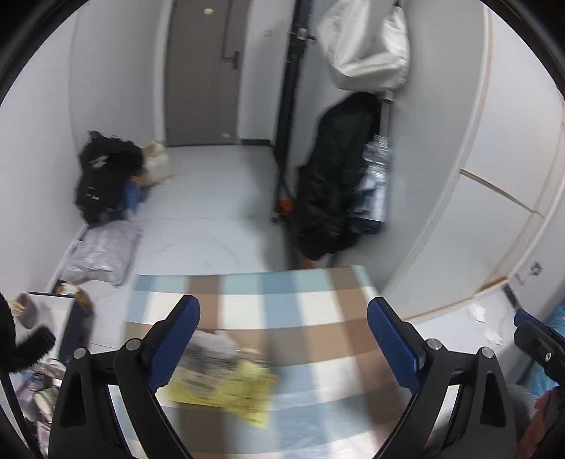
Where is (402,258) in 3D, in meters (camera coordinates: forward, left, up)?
(0.401, -0.250, -0.037)

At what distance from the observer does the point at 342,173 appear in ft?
1.457

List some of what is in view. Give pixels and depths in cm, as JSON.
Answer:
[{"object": "checked tablecloth", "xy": [318, 339], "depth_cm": 29.9}, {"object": "yellow wrapper", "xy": [226, 388], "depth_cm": 20.5}]

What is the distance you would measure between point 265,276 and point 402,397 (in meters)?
0.309

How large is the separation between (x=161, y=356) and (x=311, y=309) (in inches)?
11.65

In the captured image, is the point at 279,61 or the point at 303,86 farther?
the point at 279,61

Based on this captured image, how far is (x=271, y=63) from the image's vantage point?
1.610 meters

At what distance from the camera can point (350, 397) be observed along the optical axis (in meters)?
0.232

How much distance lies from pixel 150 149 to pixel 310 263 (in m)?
1.345

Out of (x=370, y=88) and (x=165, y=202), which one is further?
(x=165, y=202)

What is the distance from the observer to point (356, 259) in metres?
0.581

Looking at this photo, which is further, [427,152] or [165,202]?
[165,202]

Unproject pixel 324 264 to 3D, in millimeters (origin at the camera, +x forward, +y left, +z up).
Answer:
(806, -162, -89)

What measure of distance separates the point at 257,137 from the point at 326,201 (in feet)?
6.660

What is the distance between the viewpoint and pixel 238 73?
1.656m

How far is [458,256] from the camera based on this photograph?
1.479 ft

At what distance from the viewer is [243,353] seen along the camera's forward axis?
9.72 inches

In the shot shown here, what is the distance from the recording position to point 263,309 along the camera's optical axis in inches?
12.91
